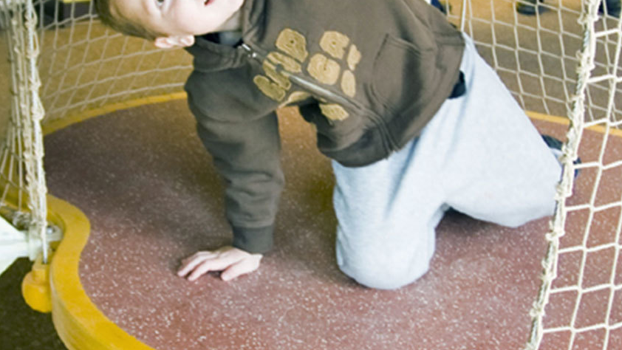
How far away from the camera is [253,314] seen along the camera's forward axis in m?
1.08

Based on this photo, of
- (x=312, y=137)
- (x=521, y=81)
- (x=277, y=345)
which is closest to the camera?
(x=277, y=345)

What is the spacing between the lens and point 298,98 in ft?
3.71

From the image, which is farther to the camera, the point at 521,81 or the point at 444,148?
the point at 521,81

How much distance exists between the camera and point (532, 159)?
1251mm

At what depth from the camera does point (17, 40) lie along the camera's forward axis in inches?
47.1

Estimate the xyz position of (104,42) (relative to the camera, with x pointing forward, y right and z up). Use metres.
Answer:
(2.61, -0.46, 0.30)

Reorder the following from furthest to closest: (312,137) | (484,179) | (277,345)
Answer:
(312,137), (484,179), (277,345)

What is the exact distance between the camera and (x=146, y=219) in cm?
126

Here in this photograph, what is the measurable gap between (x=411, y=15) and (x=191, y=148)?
42 cm

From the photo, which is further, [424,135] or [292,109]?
[292,109]

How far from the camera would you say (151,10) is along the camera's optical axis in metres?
1.03

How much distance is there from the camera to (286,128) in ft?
5.18

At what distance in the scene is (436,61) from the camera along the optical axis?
3.84 feet

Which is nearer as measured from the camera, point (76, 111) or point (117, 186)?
point (117, 186)

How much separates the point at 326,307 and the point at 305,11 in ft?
0.91

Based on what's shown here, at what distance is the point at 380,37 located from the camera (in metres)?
1.13

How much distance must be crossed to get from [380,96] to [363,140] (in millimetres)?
53

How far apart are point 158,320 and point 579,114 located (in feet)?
1.42

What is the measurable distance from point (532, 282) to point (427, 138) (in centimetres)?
17

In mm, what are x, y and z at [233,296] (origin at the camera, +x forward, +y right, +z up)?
(1115, -73, -115)

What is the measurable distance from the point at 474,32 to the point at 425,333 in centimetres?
201

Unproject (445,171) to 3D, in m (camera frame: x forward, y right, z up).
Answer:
(1.20, 0.13, 0.00)
